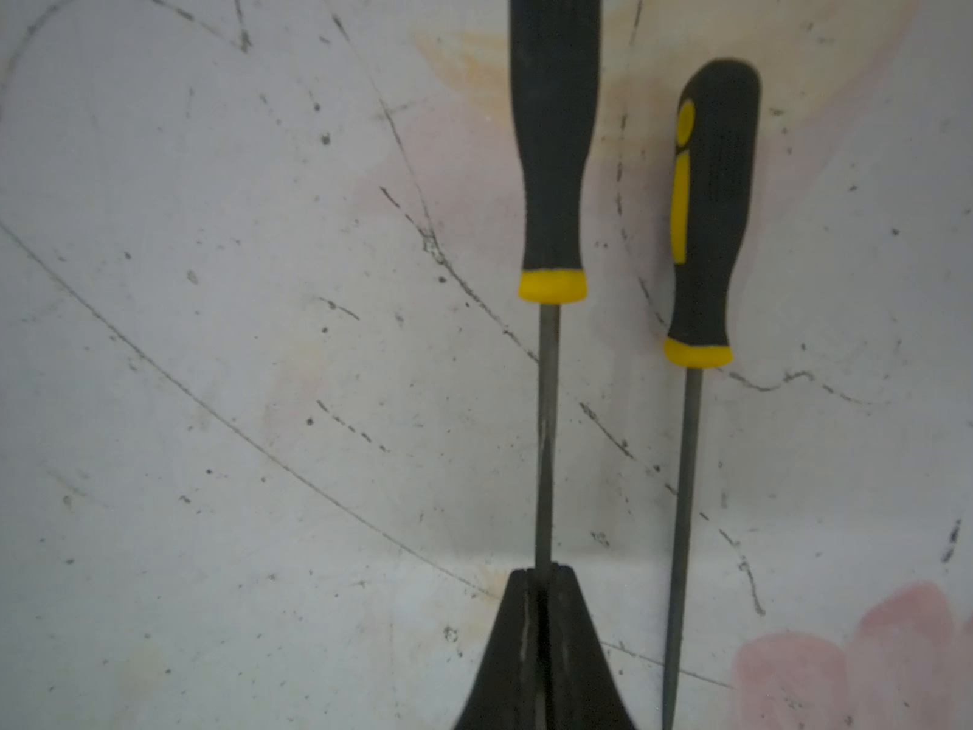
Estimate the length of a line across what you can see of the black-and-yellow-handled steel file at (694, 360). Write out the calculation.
Real span: about 15.8 cm
Opposite edges: (662, 696), (723, 59)
Span in the image = sqrt((723 - 662)^2 + (696 - 59)^2) = 640 px
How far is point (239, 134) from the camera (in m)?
0.100
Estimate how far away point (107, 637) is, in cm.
11.8
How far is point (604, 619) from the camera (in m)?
0.120
